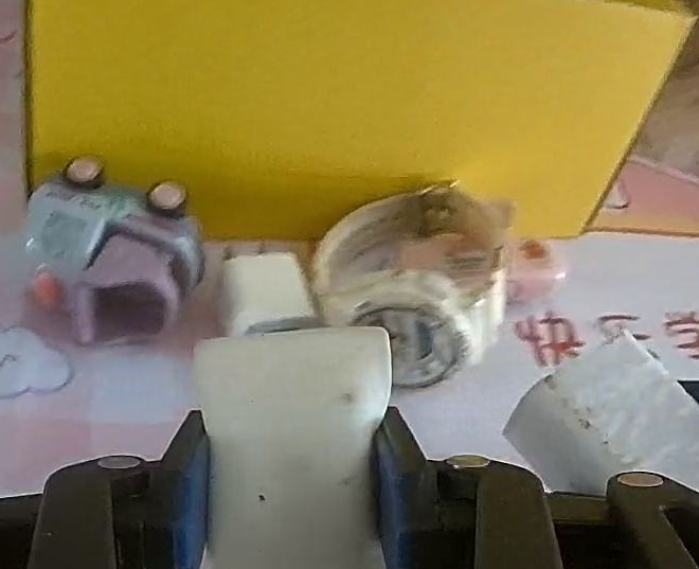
What distance separates the point at (668, 420) from the camera?
A) 5.7cm B) 18.8cm C) 10.4cm
Answer: B) 18.8cm
What distance separates the point at (674, 51) from the camera?
A) 28.0cm B) 42.6cm C) 18.4cm
Answer: A) 28.0cm
What distance separates the point at (356, 5) from the camera?
A) 33.0cm B) 23.3cm
Answer: B) 23.3cm
What distance separates the point at (465, 119) from the camera?
A) 214.1cm B) 108.6cm C) 28.0cm D) 55.1cm
Answer: C) 28.0cm
What distance separates the point at (78, 338) from the camera?
A) 13.1cm B) 25.2cm C) 48.6cm
Answer: B) 25.2cm
